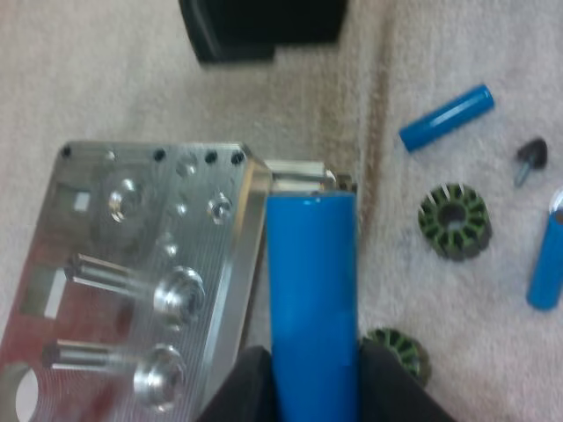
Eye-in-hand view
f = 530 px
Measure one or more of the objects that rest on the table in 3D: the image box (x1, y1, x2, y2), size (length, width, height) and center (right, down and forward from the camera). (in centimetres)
green black gear: [419, 184, 492, 260], [4.1, 3.9, 3.9], [11.2, 1.0, 34.0] cm

